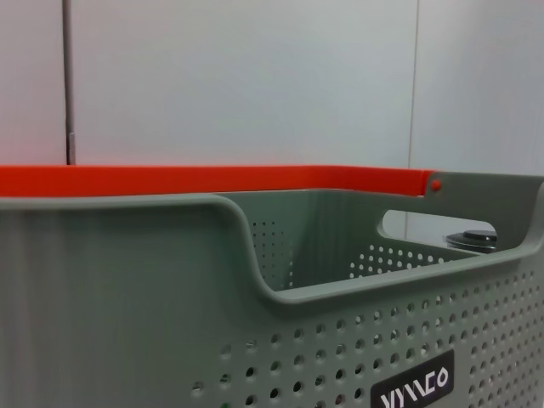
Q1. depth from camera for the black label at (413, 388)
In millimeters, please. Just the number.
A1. 233

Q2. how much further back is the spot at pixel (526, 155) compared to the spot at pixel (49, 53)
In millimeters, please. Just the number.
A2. 411

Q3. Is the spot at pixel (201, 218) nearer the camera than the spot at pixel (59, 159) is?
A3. Yes

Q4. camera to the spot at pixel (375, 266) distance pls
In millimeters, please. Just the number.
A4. 480

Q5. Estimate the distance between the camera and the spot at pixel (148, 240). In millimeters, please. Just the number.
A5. 156

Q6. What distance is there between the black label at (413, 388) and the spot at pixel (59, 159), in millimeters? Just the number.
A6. 297

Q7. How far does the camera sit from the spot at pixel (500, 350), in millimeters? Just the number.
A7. 281

